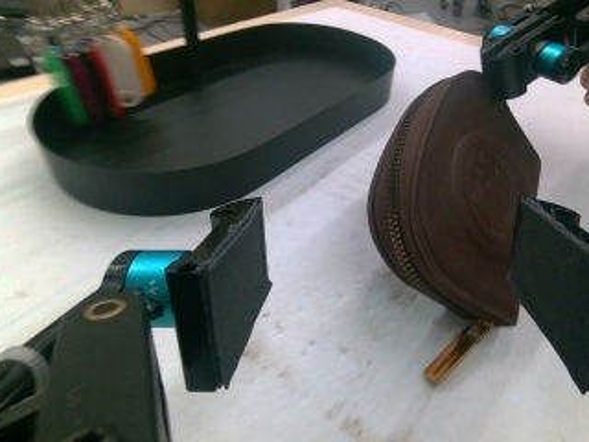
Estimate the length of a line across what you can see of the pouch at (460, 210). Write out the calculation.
Physical span ≈ 10.7 cm
Opposite edges: (416, 98), (505, 324)
Span in the image = √((505 - 416)² + (324 - 98)²) = 243 px
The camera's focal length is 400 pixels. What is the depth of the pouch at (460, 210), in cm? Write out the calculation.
Depth = focal length · physical span / span in the image = 400 · 10.7 / 243 = 17.6 cm
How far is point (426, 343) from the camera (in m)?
0.180
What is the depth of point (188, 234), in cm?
21.6
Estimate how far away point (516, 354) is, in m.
0.180
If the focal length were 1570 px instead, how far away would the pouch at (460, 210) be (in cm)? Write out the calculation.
Depth = focal length · physical span / span in the image = 1570 · 10.7 / 243 = 69.1 cm
